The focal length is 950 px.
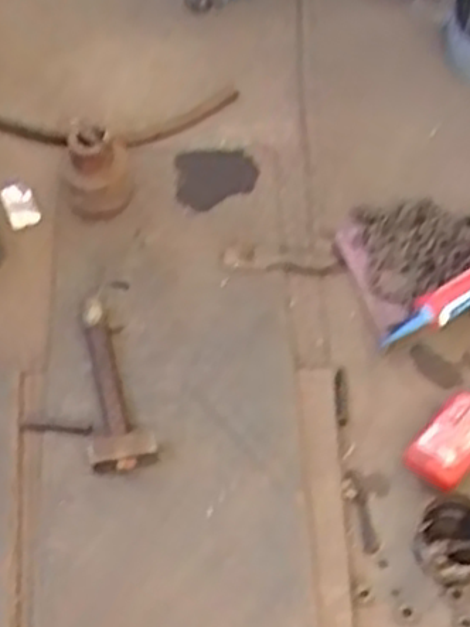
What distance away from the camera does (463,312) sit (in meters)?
1.500

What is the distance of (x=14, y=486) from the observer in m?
1.361

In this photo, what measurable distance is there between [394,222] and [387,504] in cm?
48.8

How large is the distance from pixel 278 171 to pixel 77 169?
374 millimetres

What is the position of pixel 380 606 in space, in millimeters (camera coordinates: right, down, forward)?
(193, 394, 1282)

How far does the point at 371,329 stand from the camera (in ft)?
4.927

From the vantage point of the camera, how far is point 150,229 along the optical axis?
5.462 ft

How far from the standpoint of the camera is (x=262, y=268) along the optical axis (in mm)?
1604

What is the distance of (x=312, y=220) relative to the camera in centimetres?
161.7

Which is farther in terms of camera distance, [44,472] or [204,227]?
[204,227]

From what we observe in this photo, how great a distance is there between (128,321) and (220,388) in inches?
7.23

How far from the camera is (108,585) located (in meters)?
1.287

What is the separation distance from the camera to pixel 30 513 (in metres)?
1.326

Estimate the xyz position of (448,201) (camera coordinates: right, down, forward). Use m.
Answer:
(0.363, -0.189, 1.727)

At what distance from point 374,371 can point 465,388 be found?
0.133m

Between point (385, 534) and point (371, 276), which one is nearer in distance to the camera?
point (385, 534)

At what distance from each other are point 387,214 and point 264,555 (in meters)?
0.616

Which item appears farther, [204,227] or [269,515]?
[204,227]

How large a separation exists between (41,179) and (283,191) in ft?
1.381

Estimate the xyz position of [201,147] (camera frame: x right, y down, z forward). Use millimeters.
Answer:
(-63, -291, 1727)

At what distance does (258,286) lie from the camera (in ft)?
5.080
